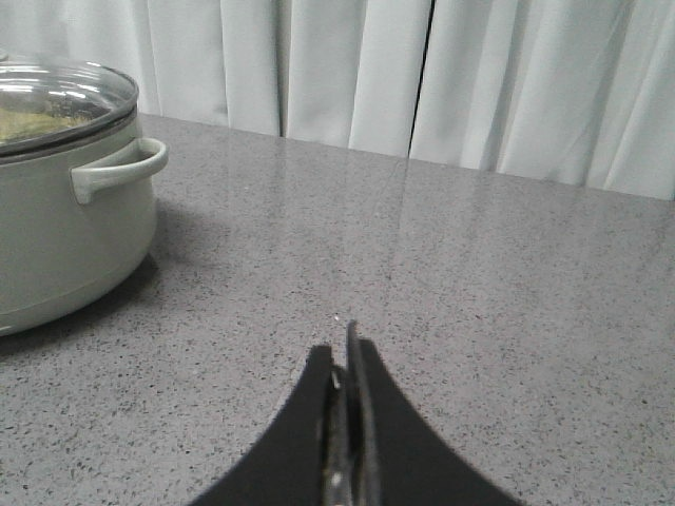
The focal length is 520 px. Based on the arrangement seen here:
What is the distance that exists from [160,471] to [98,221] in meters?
0.171

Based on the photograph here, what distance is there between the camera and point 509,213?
61.6cm

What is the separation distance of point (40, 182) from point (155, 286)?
0.457ft

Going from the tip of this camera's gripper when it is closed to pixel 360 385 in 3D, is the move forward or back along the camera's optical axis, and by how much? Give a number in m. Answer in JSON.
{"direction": "back", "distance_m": 0.024}

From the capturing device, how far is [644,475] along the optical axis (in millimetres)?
309

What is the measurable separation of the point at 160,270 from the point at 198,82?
0.438 metres

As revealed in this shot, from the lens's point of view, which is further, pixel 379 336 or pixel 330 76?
pixel 330 76

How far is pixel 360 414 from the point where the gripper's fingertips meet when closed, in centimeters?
3.1

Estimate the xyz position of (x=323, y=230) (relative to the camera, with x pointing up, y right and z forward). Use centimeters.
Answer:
(1.1, -1.2, 54.2)

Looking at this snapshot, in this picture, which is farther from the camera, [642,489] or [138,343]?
[138,343]

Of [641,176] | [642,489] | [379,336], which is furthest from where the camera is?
[641,176]

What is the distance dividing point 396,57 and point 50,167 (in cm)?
50.2

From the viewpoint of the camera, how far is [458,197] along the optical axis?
64.4 cm

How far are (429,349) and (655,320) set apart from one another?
211 mm

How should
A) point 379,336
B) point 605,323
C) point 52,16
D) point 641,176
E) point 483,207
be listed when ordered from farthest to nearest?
point 52,16
point 641,176
point 483,207
point 605,323
point 379,336

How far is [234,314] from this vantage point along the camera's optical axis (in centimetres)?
40.8

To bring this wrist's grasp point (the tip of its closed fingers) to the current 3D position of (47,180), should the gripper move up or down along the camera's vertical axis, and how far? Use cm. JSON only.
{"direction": "up", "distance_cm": 6.9}

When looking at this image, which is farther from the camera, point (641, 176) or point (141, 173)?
point (641, 176)

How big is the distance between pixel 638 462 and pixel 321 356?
0.303 m

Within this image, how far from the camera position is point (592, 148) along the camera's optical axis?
27.30 inches

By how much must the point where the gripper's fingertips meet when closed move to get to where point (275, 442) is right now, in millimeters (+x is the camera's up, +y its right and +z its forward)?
(3, -12, -40)

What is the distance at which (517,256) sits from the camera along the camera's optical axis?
528mm

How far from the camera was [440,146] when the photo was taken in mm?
742

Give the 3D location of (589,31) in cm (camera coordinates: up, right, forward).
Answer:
(25.1, 30.5, 62.8)

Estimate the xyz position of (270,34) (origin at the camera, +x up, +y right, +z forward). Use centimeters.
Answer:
(29.2, -9.0, 73.6)

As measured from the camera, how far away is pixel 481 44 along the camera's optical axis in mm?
676

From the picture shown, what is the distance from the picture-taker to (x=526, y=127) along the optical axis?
696 millimetres
